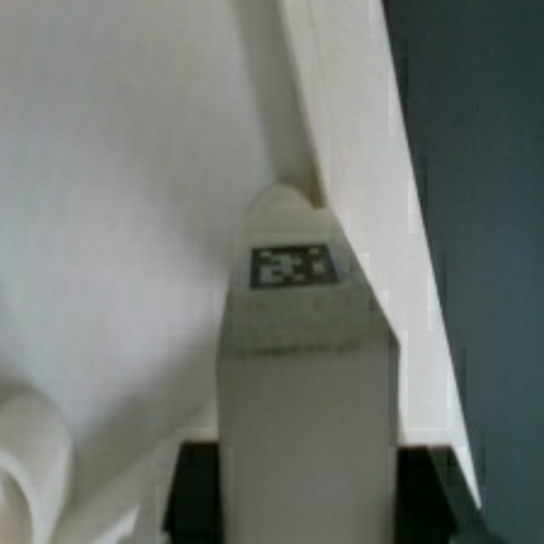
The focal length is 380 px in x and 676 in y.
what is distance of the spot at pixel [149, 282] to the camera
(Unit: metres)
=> 0.149 m
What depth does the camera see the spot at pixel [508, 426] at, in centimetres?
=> 16.8 cm
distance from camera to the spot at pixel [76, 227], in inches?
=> 5.7 in
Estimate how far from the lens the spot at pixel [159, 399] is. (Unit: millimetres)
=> 156 mm
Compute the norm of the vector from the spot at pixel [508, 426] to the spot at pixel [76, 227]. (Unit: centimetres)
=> 18.5 cm
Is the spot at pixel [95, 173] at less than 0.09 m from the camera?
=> No
